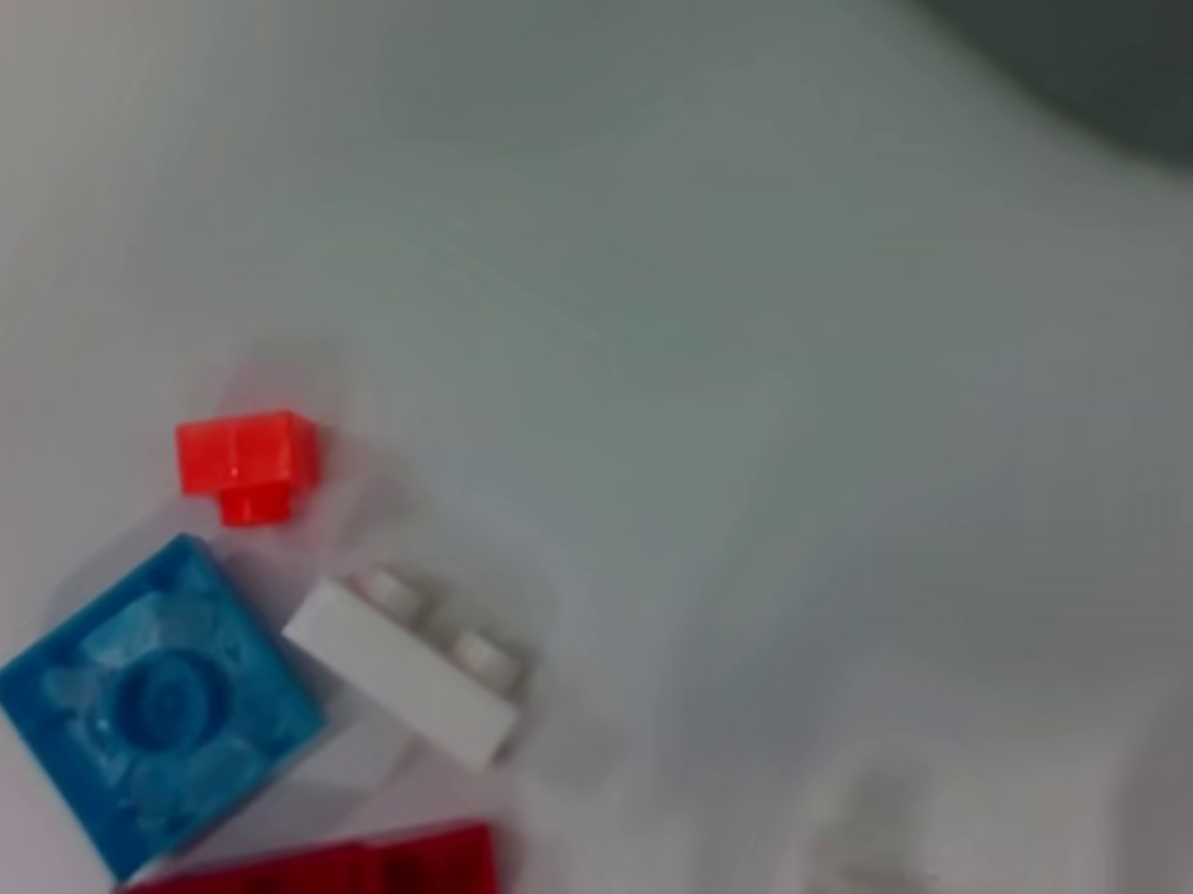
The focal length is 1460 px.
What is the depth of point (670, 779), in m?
0.200
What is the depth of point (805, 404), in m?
0.208
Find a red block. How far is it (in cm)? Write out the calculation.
Position in the image: (257, 460)
Endpoints: (181, 480), (320, 460)
Size in the image = √((320 − 181)² + (480 − 460)²) = 140 px
Real size ≈ 1.9 cm
Distance = focal length × real size / size in the image = 1460 × 1.9 / 140 = 19.8 cm
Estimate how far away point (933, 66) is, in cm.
21.6
